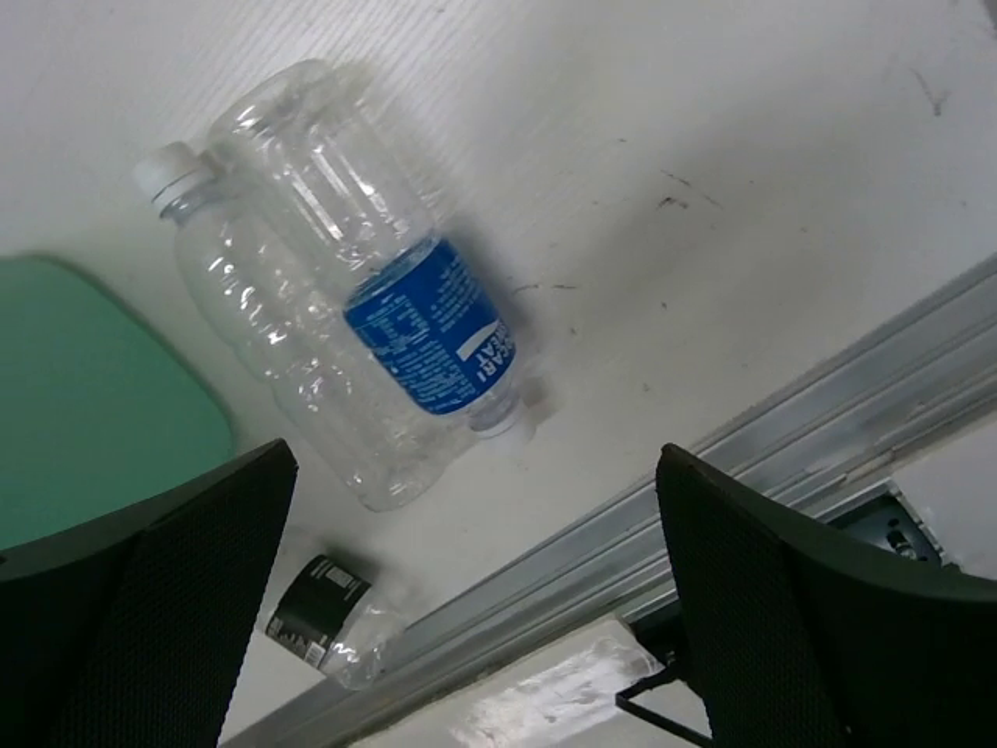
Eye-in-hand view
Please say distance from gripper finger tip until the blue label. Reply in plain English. Distance is 5.4 inches.
